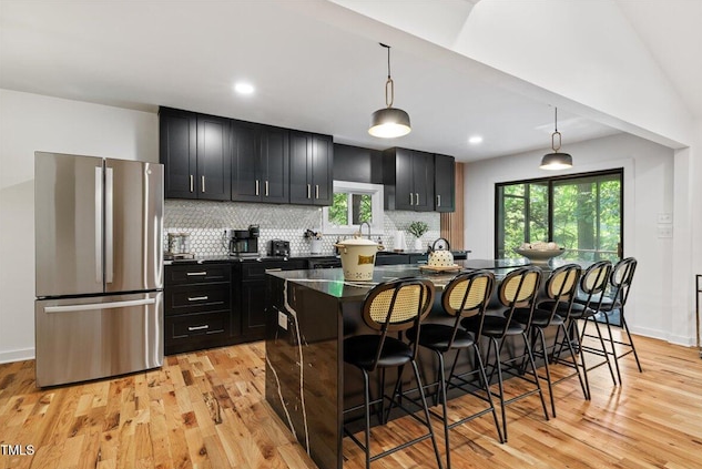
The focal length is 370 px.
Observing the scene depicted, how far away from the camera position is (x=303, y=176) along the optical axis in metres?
4.72

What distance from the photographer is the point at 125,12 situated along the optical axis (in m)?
2.22

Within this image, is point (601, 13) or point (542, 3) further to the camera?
point (601, 13)

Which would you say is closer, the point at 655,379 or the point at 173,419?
the point at 173,419

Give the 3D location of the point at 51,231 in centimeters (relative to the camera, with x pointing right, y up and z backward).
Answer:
(-238, 3, -297)

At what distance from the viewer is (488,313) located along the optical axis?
121 inches

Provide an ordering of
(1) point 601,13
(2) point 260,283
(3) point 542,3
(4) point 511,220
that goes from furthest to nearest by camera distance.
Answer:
1. (4) point 511,220
2. (2) point 260,283
3. (1) point 601,13
4. (3) point 542,3

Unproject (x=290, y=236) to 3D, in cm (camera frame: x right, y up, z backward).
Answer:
(-82, -3, -501)

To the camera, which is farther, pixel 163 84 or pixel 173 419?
pixel 163 84

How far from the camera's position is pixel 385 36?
6.05ft

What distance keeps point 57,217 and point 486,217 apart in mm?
5852

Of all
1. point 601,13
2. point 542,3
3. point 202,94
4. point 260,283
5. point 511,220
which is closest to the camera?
point 542,3

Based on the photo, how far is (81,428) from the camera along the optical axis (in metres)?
2.36

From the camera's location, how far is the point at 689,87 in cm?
371

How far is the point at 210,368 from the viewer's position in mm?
3390

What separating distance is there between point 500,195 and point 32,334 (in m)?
6.45

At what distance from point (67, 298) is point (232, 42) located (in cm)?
240

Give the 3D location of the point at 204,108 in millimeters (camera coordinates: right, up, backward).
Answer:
(-1518, 1311, -3871)

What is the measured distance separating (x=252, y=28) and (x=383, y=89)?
1357 mm

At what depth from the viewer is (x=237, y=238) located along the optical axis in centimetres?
440

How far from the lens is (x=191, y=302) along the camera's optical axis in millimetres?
3799

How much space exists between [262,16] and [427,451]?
9.02ft

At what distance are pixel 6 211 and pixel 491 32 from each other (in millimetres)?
4394
